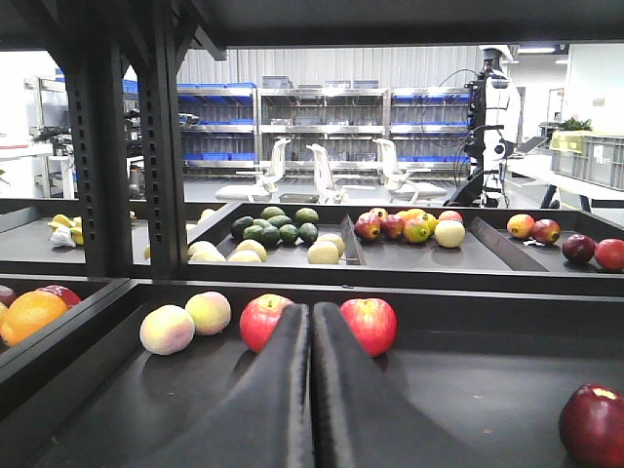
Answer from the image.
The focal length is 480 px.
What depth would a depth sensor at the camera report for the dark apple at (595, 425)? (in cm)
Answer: 49.6
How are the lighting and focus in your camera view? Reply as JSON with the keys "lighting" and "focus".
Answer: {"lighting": "bright indoor light, with a pale background", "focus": "fruit mostly sharp, gripper in the foreground blurred"}
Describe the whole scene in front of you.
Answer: You are facing a black rack or table divided into sections, with red, yellow, green and orange fruit spread across it. Your dark gripper reaches in from the bottom of the view. Behind the rack is a bright room with white chairs and metal shelves holding blue bins.
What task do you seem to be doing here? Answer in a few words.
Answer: Picking or sorting fruit
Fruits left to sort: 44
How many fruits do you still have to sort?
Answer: 44 fruits
